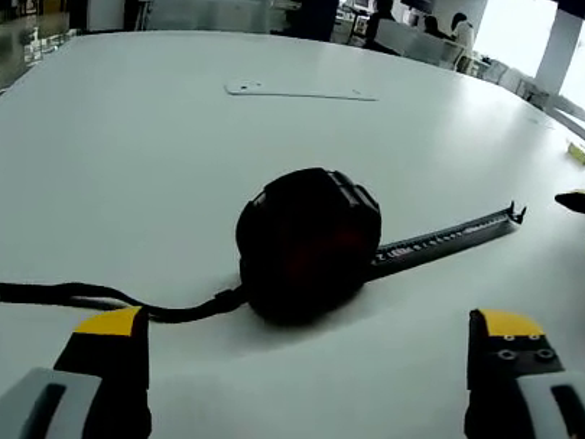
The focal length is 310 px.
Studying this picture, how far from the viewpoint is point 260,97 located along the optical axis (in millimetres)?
452

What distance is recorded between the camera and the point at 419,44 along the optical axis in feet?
5.536

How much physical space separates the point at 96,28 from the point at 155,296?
519.8 centimetres

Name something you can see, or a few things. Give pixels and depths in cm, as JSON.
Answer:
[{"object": "case", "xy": [306, 243], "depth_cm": 15.1}]

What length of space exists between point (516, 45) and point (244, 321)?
21.344 ft

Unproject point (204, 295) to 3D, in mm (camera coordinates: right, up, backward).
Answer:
(-58, -50, -191)

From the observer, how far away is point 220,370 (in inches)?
6.13

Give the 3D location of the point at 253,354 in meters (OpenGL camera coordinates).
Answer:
(-0.024, -0.080, -0.167)

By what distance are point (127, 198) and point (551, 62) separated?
20.394 feet

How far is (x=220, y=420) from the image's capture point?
133 mm

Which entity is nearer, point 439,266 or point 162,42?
point 439,266

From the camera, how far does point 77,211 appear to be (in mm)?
213

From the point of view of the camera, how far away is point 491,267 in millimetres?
248

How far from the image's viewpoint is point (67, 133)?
28.7 cm

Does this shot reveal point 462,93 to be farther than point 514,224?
Yes

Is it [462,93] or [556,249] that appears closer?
[556,249]

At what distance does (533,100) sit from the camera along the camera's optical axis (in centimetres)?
386.4

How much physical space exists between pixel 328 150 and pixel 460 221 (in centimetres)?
17.5
